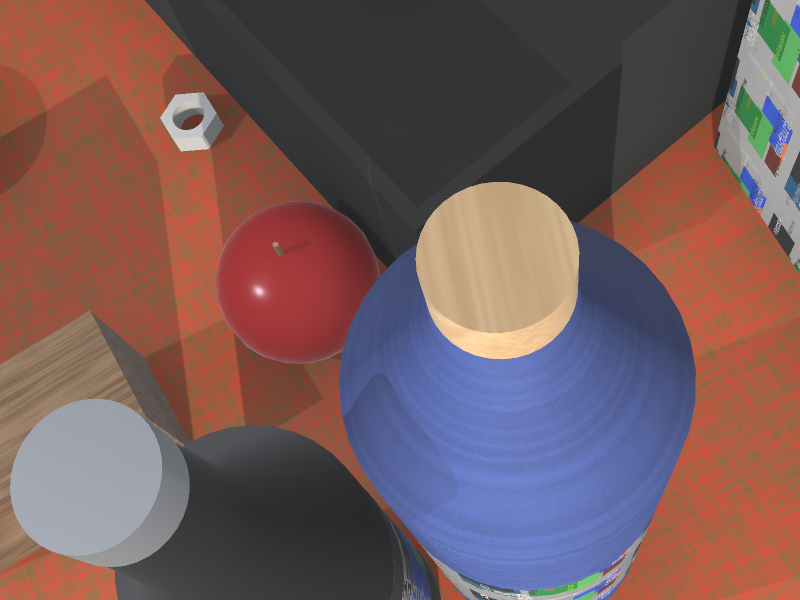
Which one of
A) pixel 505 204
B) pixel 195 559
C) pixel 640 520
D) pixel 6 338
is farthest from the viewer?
pixel 6 338

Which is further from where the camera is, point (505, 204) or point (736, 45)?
point (736, 45)

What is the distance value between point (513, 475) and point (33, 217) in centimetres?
40.7

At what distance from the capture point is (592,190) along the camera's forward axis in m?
0.523

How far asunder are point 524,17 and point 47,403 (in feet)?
0.993

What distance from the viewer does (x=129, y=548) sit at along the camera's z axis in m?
0.216

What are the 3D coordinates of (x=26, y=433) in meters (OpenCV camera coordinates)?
(-0.155, 0.055, 0.472)

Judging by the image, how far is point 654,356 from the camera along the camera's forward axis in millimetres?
257

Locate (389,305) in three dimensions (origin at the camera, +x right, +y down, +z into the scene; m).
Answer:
(-0.002, 0.001, 0.262)

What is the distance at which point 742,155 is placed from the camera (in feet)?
1.703

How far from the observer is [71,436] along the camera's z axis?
21.9 cm

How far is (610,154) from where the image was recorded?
0.503 metres

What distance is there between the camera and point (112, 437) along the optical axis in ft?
0.714

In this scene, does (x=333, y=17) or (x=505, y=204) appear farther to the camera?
(x=333, y=17)

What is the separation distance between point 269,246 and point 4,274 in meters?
0.170

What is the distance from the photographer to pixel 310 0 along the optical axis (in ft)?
1.985

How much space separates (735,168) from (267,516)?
1.110 ft
